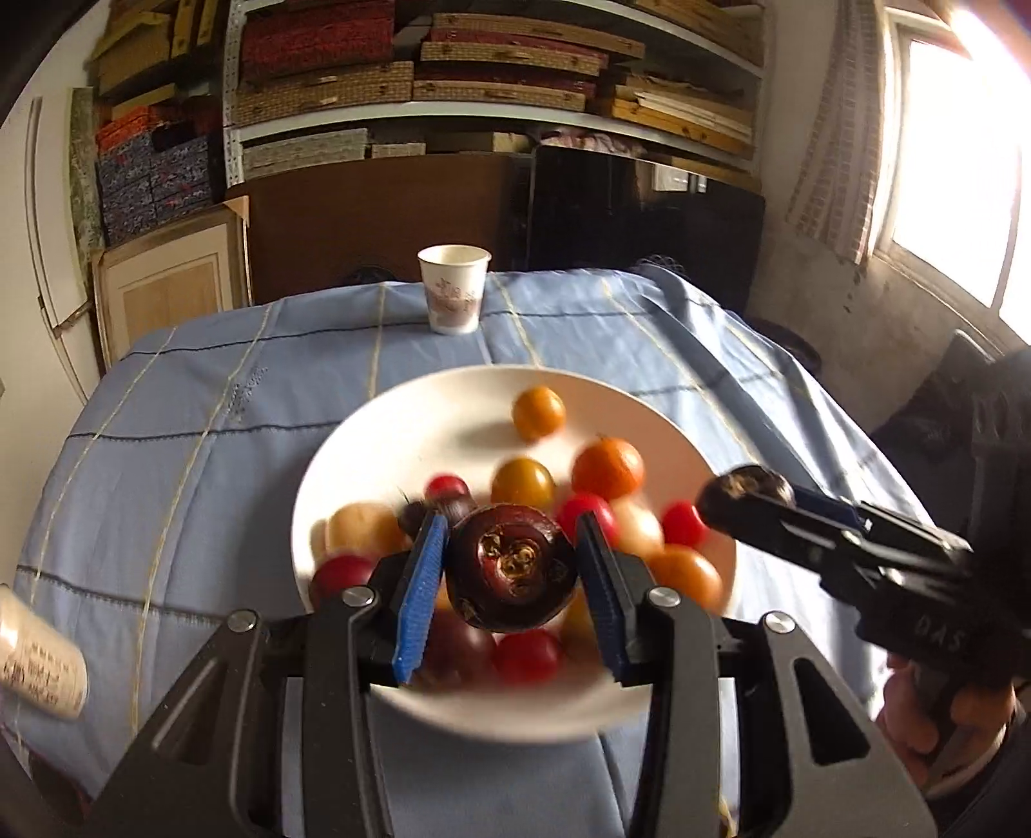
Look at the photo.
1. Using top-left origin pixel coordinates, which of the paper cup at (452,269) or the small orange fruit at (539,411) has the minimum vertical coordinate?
the paper cup
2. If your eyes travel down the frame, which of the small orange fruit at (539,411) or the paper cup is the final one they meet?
the small orange fruit
